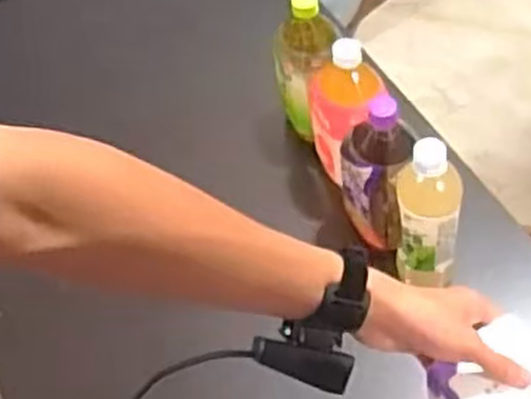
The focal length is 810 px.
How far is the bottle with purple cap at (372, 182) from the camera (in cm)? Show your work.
Edge pixels: (390, 94), (365, 241)
Actual size ~ 16.3 cm
Size in the image = sqrt((390 - 365)**2 + (241 - 94)**2) = 149 px
Depth = focal length * actual size / size in the image = 810 * 16.3 / 149 = 88.6 cm
